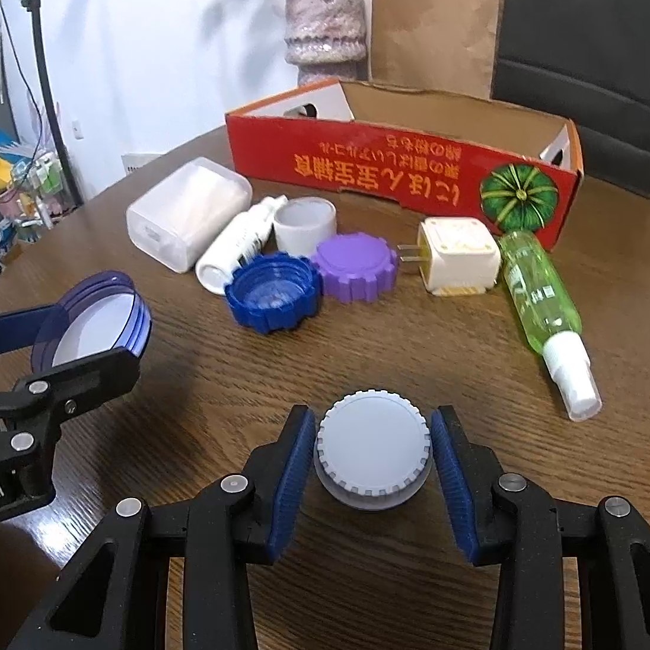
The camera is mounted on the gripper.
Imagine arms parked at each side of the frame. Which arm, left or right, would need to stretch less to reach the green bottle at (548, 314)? Right
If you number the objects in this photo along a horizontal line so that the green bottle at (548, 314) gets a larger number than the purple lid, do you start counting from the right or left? Left
